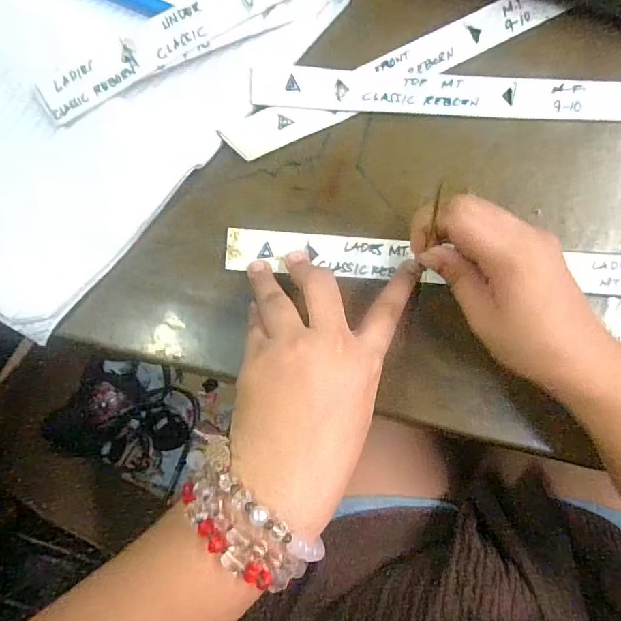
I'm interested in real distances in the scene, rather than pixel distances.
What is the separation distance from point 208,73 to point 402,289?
0.581 feet

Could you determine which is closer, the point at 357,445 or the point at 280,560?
the point at 280,560

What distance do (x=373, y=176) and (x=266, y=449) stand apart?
18.4 cm

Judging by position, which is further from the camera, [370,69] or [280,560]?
[370,69]

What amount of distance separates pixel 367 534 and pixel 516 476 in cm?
15.7

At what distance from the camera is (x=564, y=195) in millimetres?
283

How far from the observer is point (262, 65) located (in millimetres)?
295

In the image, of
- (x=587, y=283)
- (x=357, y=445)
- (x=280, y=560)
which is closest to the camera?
(x=280, y=560)

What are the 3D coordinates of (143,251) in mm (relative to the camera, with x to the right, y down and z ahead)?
(-101, -35, 294)

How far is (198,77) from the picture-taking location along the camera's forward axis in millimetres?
292

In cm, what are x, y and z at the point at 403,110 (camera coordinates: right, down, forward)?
(6.1, -12.6, 29.0)

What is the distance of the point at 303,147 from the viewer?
0.295 metres

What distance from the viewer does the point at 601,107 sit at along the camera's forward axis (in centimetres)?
28.3

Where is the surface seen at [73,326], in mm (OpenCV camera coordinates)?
(-143, 11, 295)

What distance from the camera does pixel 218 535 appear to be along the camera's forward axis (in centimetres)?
18.2

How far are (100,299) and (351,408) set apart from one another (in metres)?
0.176

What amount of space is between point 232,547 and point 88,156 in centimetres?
23.5

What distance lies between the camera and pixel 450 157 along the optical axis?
0.287 meters

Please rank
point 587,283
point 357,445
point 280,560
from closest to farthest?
point 280,560
point 357,445
point 587,283

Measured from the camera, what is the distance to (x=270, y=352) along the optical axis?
8.39 inches

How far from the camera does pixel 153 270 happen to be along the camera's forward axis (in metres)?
0.293

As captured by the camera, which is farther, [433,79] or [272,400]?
[433,79]
